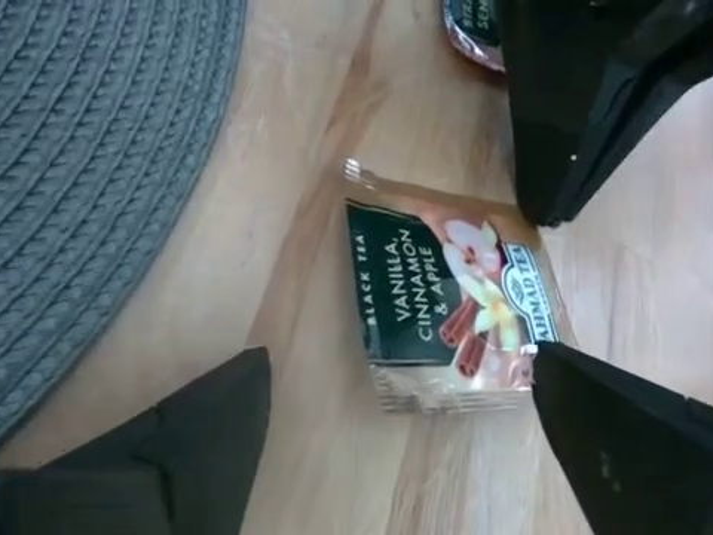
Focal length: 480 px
Prompt: In terms of distance to the camera, which is greater: the surface at (229, 376) or the surface at (165, 54)? Reply in plain English.
Response: The surface at (165, 54) is the farther one.

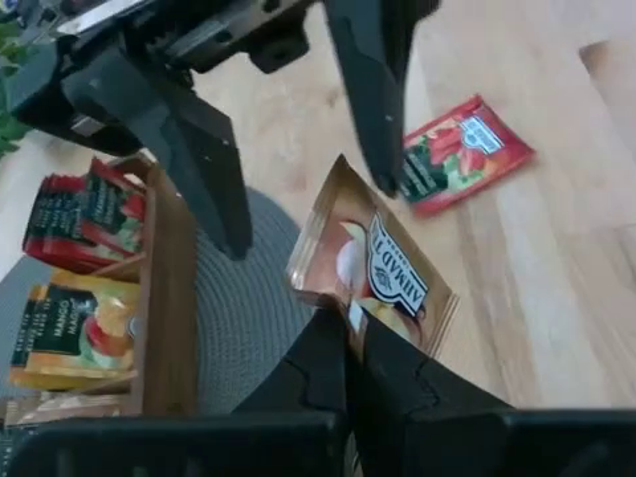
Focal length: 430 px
Prompt: In terms of distance to the camera, which is greater: the surface at (147, 113) or the surface at (343, 130)? Reply in plain English.
Response: The surface at (343, 130) is the farther one.

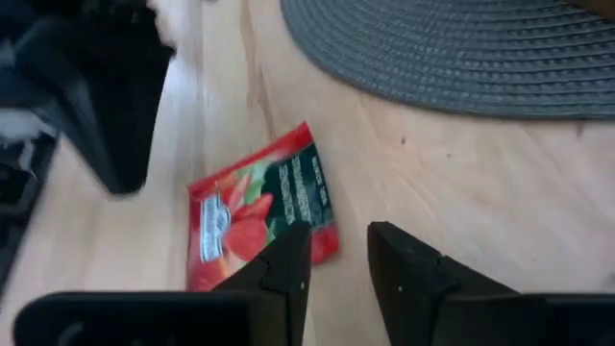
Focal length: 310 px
Prompt: In terms of distance to the camera, which is greater: the surface at (18, 61) or the surface at (543, 153)? Reply in plain English.
Response: The surface at (18, 61) is the farther one.

